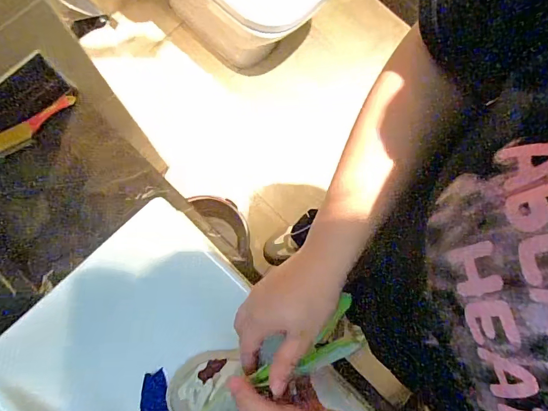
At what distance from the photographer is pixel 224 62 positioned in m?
1.459

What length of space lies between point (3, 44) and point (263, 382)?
2.010ft

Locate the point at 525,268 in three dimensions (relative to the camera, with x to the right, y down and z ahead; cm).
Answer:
(11.0, 2.7, 17.5)

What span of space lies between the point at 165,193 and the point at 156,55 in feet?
3.169

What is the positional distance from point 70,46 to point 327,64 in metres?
1.094

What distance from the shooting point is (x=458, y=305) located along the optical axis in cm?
22.0

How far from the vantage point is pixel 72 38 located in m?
0.627

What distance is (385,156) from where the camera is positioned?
0.326 metres

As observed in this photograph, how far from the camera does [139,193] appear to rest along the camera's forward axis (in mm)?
658

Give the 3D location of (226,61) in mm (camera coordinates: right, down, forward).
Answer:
(-183, -549, 1458)

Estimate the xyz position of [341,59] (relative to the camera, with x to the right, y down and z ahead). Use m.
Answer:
(0.265, -0.575, 1.526)

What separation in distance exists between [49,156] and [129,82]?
89.4 centimetres

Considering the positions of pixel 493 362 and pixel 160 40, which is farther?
pixel 160 40

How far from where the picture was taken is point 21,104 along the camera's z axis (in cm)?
62.4

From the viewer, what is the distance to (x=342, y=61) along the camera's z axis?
5.020 feet

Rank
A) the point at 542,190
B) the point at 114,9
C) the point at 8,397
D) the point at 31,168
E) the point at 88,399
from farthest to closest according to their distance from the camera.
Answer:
the point at 114,9, the point at 31,168, the point at 88,399, the point at 8,397, the point at 542,190

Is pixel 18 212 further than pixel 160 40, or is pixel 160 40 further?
pixel 160 40

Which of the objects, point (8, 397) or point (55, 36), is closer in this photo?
point (8, 397)

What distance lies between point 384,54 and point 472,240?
4.862 ft

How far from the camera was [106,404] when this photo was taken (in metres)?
0.589

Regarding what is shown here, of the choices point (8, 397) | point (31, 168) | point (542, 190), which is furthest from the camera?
point (31, 168)

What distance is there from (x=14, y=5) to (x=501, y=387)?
725 mm

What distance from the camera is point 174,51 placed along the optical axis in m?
1.429
